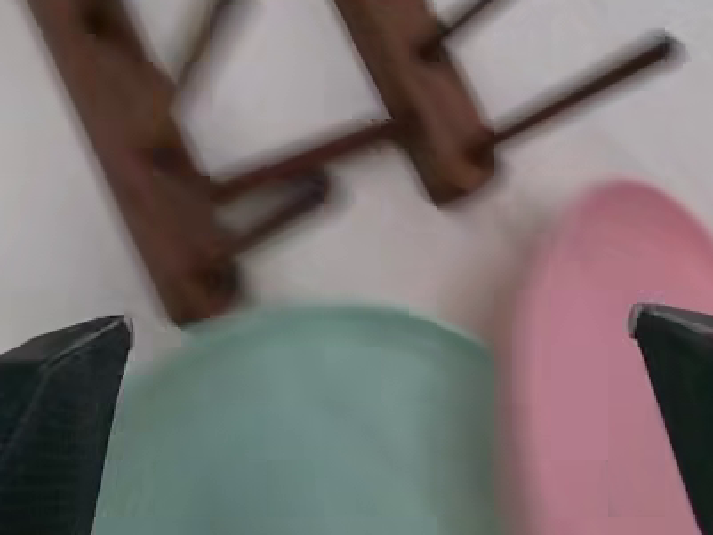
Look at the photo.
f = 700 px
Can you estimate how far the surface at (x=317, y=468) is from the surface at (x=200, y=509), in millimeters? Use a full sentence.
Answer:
As the crow flies, the surface at (x=200, y=509) to the surface at (x=317, y=468) is 36 millimeters.
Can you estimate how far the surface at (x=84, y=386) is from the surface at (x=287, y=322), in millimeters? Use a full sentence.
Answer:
As the crow flies, the surface at (x=287, y=322) to the surface at (x=84, y=386) is 123 millimeters.
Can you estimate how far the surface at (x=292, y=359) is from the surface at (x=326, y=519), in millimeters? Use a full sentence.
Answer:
As the crow flies, the surface at (x=326, y=519) to the surface at (x=292, y=359) is 47 millimeters.
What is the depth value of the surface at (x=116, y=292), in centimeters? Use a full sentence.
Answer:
Measured from the camera, the surface at (x=116, y=292) is 19.1 centimeters away.
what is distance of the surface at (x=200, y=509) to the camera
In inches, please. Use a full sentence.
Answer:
From the viewpoint of this photo, the surface at (x=200, y=509) is 7.3 inches away.
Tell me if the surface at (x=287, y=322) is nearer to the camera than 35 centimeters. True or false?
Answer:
True
